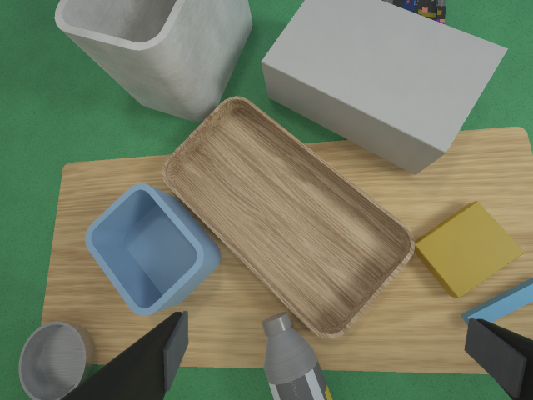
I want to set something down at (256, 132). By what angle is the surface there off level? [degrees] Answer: 0
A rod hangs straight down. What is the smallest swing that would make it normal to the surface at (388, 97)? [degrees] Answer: 0
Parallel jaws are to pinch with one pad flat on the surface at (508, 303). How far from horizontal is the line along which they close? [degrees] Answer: 90
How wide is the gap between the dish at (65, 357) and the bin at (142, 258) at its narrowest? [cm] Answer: 8.6
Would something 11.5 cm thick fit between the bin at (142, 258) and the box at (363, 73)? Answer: Yes.
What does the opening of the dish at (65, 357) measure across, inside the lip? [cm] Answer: 8.1
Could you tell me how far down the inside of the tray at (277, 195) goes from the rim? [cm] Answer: 2.6
